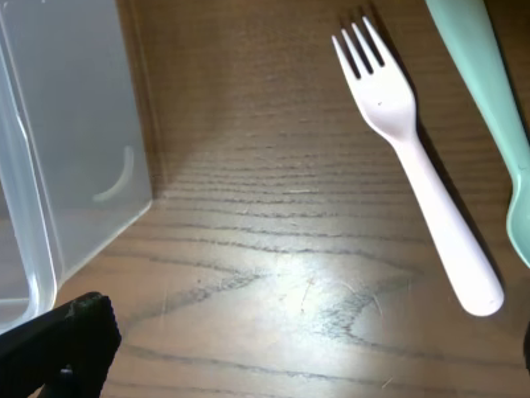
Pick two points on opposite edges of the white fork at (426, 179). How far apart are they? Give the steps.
Physical size ≈ 14.5 cm
Opposite edges: (363, 57), (495, 310)
Size in pixels = sqrt((495 - 363)^2 + (310 - 57)^2) = 285 px
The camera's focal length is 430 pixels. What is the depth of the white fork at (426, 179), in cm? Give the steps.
Depth = focal length * physical size / size in pixels = 430 * 14.5 / 285 = 21.9 cm
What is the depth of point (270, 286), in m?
0.240
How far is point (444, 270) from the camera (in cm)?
22.5
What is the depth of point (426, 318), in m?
0.233
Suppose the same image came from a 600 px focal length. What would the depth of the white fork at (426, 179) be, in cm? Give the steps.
Depth = focal length * physical size / size in pixels = 600 * 14.5 / 285 = 30.5 cm
